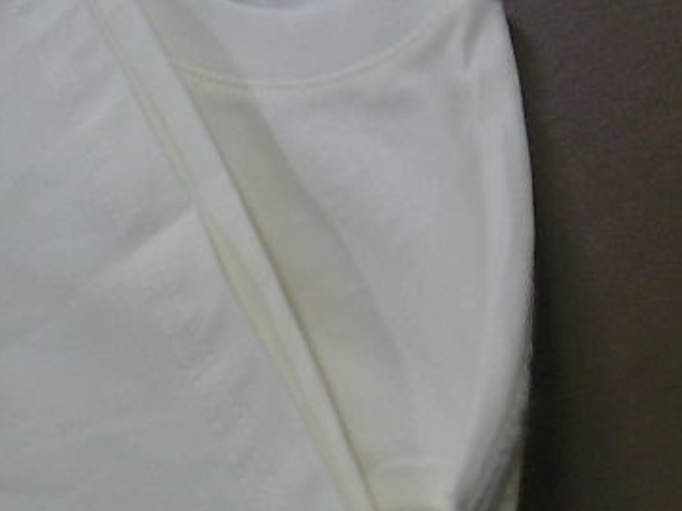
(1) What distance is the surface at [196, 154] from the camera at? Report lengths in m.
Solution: The range from the camera to the surface at [196, 154] is 0.226 meters.
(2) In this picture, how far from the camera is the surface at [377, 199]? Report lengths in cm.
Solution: The surface at [377, 199] appears at a camera distance of 21.2 centimeters.
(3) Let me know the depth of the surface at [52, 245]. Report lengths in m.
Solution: The surface at [52, 245] appears at a camera distance of 0.237 meters.
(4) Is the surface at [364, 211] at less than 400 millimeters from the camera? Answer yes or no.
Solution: Yes
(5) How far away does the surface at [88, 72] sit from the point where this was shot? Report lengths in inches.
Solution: The surface at [88, 72] sits 9.4 inches from the camera.
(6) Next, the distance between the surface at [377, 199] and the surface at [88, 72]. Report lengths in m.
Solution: Measured point to point, the surface at [377, 199] and the surface at [88, 72] are 0.090 meters apart.
